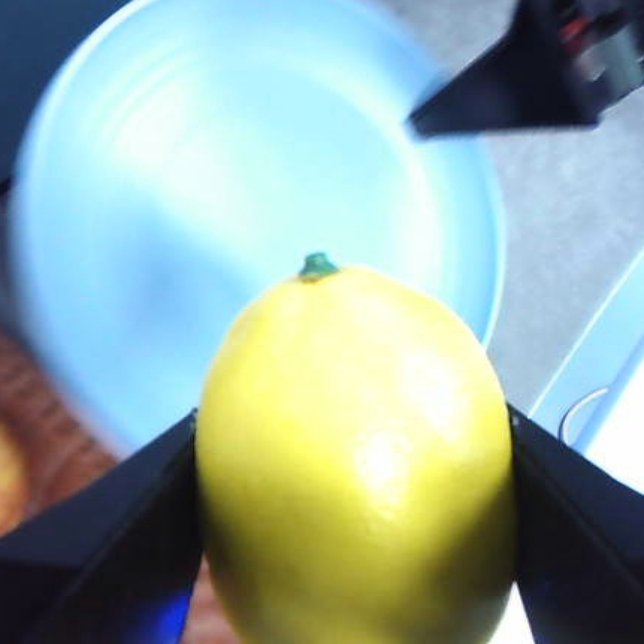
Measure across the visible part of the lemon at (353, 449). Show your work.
Actual size ≈ 4.9 cm
Opposite edges: (196, 449), (510, 449)
Size in pixels = 510 - 196 = 314 px
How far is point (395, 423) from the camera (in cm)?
9.4
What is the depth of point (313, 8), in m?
0.277
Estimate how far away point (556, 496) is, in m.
0.095
